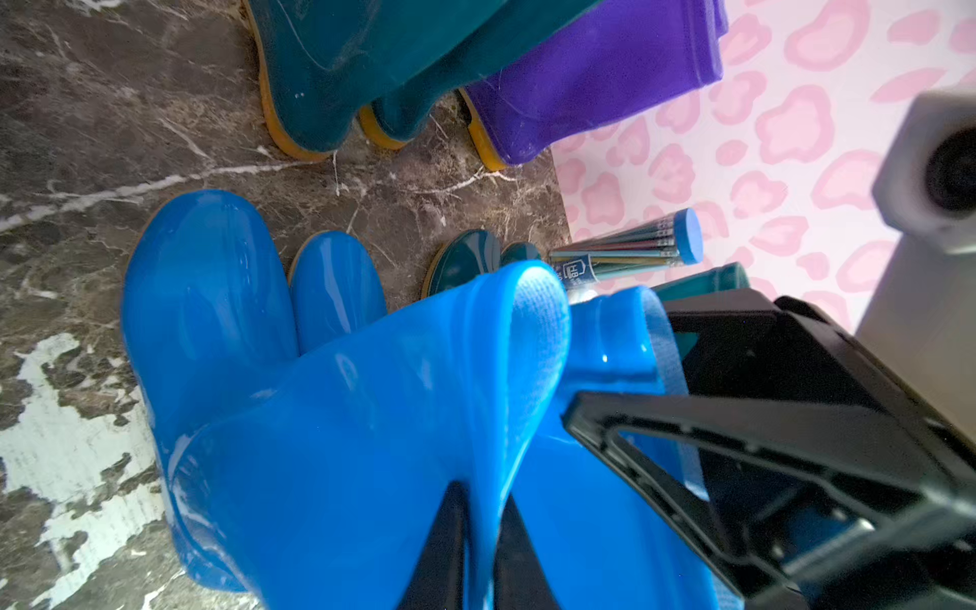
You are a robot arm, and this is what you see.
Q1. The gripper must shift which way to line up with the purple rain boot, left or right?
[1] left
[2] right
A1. 2

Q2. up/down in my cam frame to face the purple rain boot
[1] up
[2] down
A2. 1

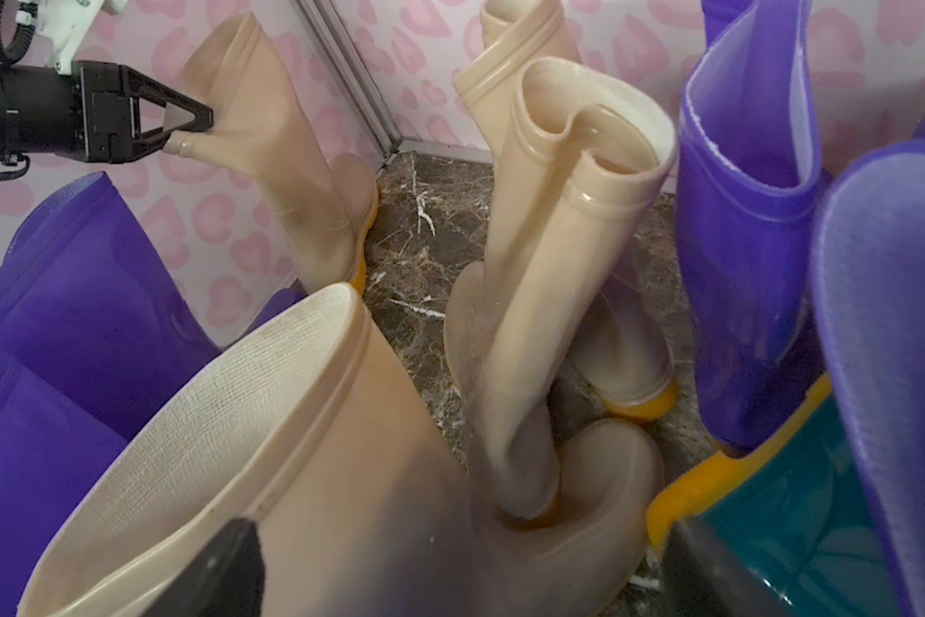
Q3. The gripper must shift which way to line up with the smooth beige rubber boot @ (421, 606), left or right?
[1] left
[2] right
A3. 1

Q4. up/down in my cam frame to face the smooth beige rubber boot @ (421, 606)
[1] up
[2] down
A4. 2

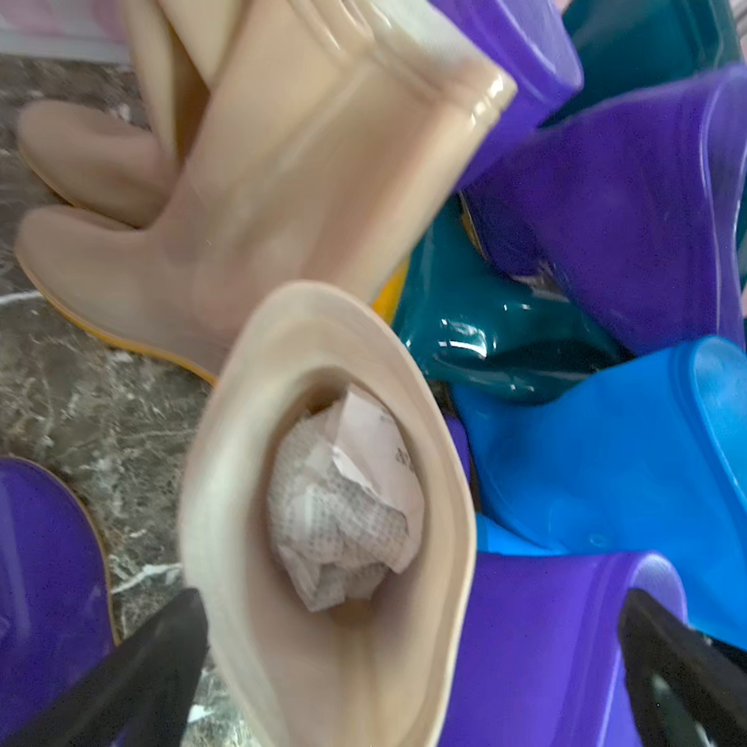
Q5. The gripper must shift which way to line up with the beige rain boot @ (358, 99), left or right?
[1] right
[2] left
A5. 2

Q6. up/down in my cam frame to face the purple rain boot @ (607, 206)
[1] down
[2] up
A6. 2

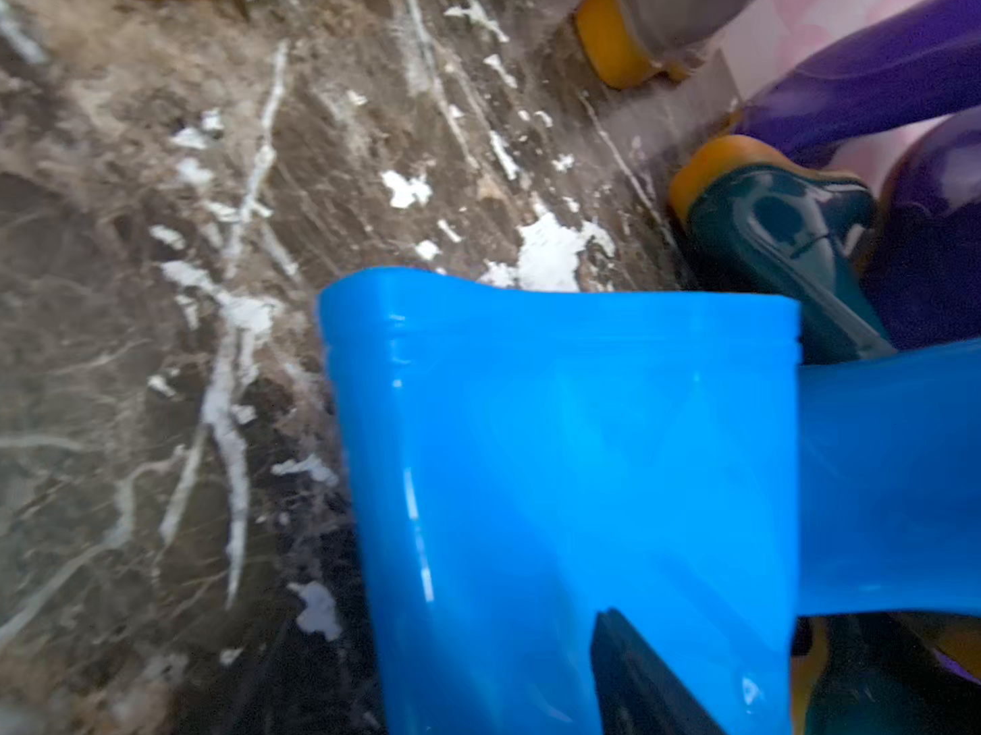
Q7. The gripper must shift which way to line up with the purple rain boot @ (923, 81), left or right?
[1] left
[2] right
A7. 2

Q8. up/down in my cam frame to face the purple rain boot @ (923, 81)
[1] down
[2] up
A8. 2

